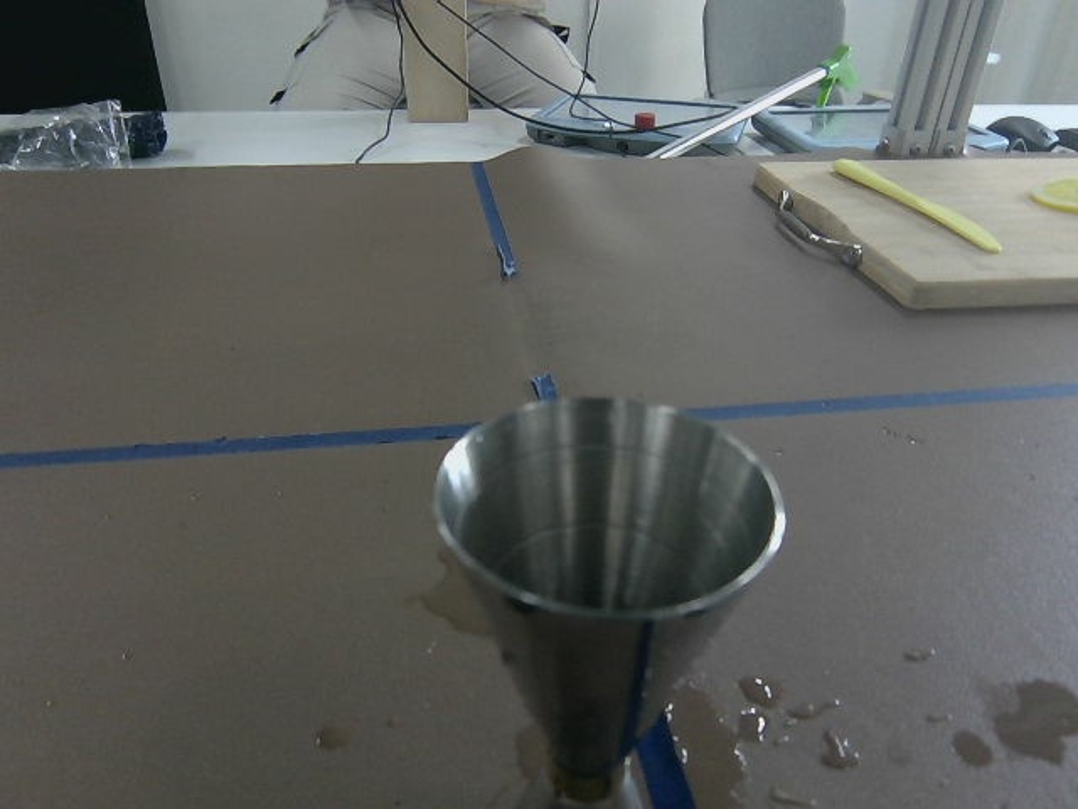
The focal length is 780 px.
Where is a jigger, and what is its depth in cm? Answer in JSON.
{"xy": [608, 526], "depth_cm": 13.0}
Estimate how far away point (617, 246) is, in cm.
50.0
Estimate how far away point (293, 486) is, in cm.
29.1
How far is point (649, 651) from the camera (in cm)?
10.7
